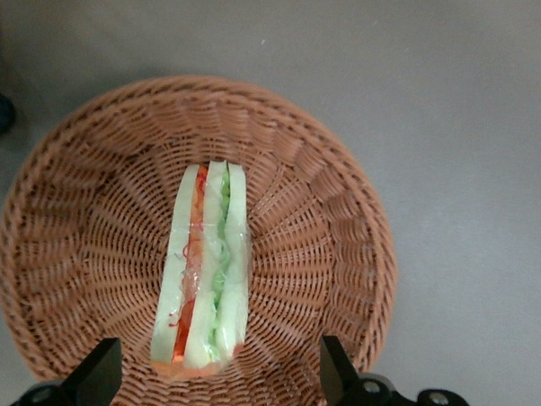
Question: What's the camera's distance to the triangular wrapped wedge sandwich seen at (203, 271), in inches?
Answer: ~9.2 in

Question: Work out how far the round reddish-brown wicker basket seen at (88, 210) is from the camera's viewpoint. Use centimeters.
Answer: ~28.0 cm

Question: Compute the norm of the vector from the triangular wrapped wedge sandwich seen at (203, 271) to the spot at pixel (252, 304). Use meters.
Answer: ~0.079 m

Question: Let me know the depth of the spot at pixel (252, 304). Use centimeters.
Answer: ~29.5 cm

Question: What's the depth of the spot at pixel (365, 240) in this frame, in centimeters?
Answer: ~26.3 cm

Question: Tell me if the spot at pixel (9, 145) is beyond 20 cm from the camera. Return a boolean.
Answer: true

